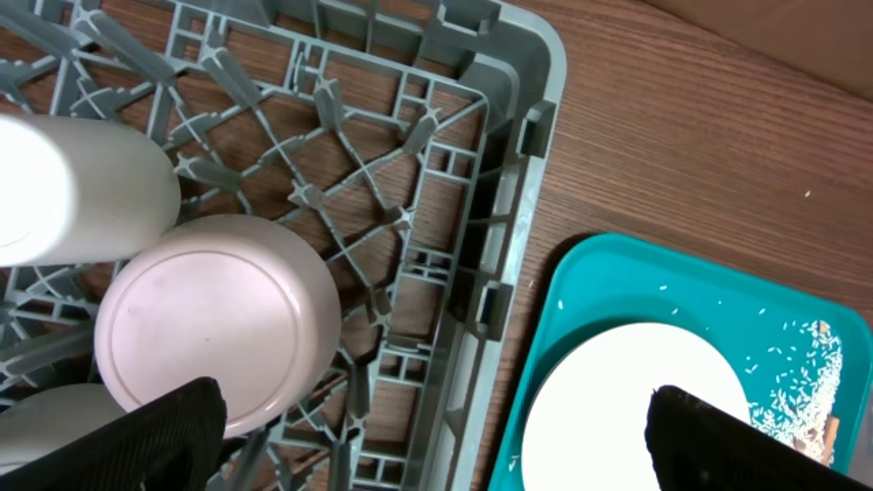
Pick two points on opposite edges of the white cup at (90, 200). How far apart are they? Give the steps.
Real size: about 6.2 cm
Edges: (90, 120), (90, 261)
Apparent size = 261 - 120 = 141 px
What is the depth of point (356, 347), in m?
0.30
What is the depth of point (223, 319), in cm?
20.4
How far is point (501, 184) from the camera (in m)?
0.25
